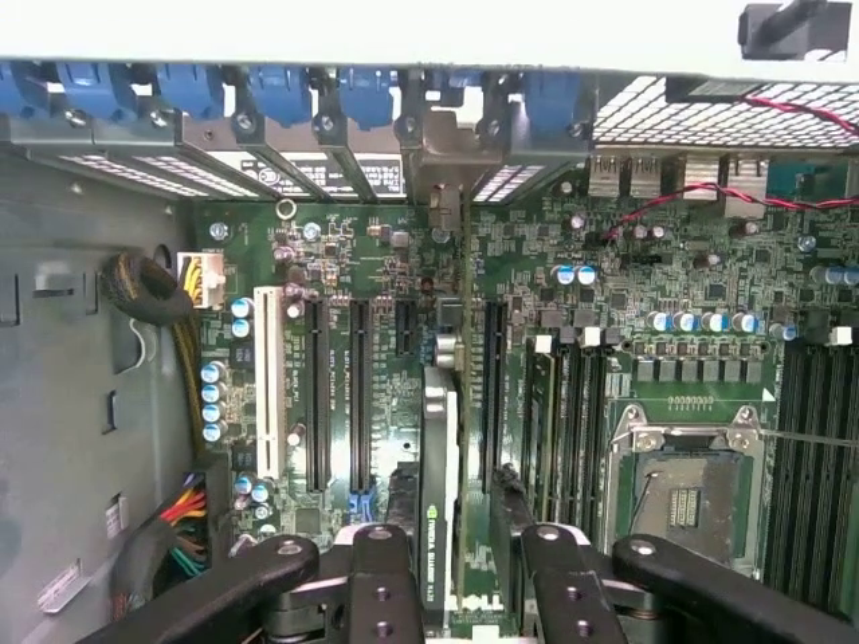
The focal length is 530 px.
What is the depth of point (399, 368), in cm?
24.5
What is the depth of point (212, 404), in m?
0.238
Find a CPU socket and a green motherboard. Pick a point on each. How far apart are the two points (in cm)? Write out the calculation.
CPU socket: at (693, 490), depth ≈ 25.3 cm
Green motherboard: at (538, 267), depth ≈ 24.1 cm
Difference in the image plane ≈ 13.1 cm
Depth difference = 25.3 − 24.1 = 1.2 cm
Distance = √(difference in the image plane² + depth difference²) = √(13.1² + 1.2²) = 13.2 cm
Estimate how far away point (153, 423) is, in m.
0.216
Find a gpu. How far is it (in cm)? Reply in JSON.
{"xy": [440, 456], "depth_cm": 17.6}
